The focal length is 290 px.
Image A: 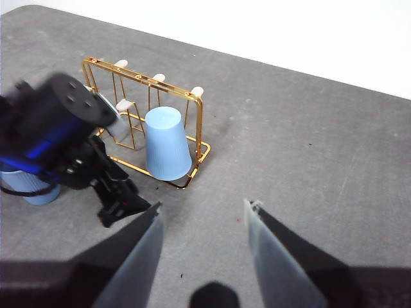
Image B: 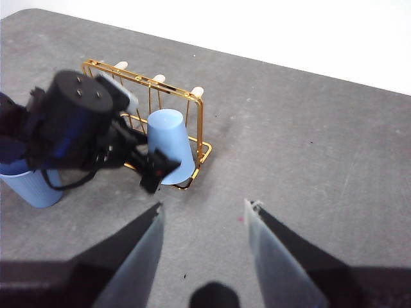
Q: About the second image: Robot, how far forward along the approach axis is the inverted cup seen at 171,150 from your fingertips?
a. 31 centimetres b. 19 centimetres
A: a.
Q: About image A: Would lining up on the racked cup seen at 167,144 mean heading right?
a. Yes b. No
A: b.
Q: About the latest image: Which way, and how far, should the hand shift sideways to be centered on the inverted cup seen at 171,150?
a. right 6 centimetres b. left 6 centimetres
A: b.
